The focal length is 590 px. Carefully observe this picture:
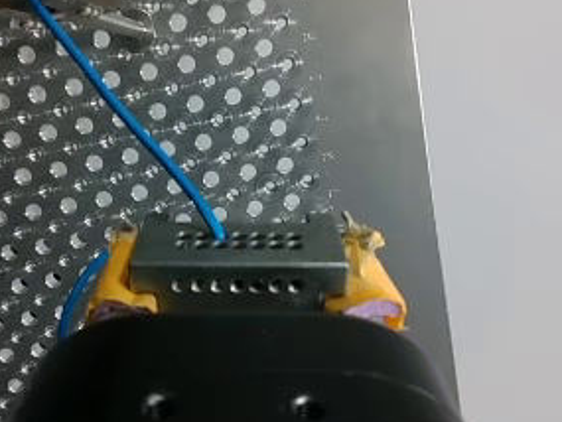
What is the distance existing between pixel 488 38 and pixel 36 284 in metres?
0.276

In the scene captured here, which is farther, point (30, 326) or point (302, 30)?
point (30, 326)

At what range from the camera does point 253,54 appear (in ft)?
0.985

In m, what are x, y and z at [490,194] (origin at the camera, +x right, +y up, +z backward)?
(0.112, 0.009, -0.329)

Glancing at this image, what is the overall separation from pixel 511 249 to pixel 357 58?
0.136 m

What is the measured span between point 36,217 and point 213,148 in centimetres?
10.7

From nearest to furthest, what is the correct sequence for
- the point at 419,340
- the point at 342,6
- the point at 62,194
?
the point at 342,6
the point at 62,194
the point at 419,340

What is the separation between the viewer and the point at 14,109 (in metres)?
0.305

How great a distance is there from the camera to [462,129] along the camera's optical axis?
0.321 m

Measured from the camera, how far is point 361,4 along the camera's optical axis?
0.970 ft

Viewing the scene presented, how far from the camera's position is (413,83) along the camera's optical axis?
11.97 inches

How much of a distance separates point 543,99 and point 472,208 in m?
0.065

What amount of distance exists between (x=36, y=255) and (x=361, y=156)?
18.8 centimetres

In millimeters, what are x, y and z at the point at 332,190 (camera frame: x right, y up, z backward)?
(27, 11, -317)

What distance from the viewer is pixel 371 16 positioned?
0.974 feet

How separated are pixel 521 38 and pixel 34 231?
277 mm

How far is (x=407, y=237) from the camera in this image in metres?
0.323

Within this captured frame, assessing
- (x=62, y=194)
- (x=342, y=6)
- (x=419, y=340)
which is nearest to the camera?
(x=342, y=6)

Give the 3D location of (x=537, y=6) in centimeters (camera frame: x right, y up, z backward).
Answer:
(12.7, 10.2, -30.7)

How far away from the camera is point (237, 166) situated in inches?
12.35

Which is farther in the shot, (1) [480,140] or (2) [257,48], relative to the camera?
(1) [480,140]

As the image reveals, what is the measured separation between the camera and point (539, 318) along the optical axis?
0.346 metres

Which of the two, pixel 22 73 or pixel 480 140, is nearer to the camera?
pixel 22 73
